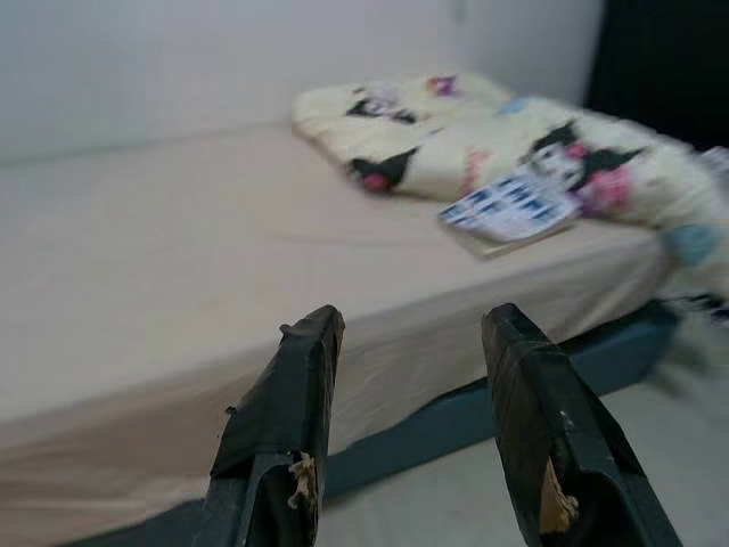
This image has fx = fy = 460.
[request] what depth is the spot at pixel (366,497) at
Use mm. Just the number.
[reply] 895
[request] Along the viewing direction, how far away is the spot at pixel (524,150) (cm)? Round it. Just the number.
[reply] 89
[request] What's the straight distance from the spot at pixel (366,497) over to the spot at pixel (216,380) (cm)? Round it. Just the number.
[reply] 45
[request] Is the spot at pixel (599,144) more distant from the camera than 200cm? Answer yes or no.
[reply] no
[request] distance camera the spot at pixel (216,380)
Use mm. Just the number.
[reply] 628
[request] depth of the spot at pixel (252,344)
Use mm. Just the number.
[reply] 641
